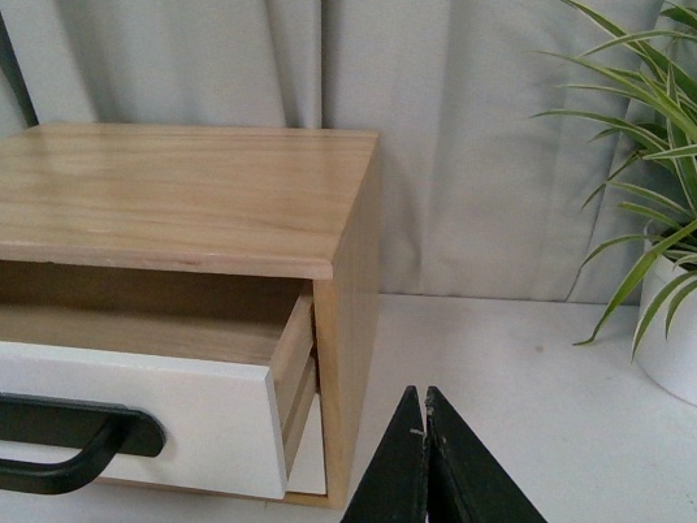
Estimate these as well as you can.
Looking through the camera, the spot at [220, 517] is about 37.8 cm away.
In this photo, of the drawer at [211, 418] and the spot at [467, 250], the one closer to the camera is the drawer at [211, 418].
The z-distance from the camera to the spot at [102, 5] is 51.6 cm.
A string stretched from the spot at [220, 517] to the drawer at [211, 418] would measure 19.5 cm.
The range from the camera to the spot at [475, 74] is 50.1 cm.
